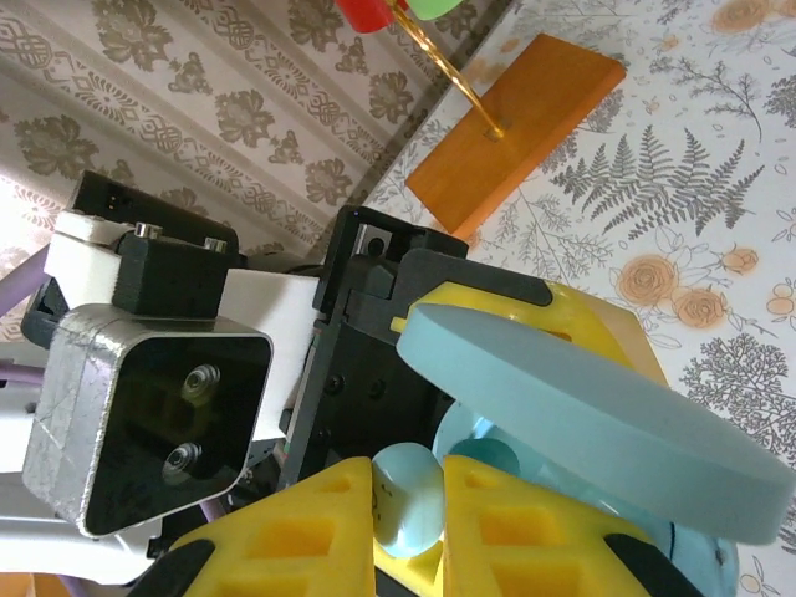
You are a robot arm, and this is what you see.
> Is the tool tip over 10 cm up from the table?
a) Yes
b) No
a)
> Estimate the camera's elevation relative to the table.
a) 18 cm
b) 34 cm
b)
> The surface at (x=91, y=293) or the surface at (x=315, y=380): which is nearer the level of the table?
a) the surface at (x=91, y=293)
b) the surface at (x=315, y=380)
b)
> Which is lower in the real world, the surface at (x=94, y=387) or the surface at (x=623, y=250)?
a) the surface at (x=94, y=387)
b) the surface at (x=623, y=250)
b)
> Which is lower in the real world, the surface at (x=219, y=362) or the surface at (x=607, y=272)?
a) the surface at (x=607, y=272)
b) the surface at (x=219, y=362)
a)
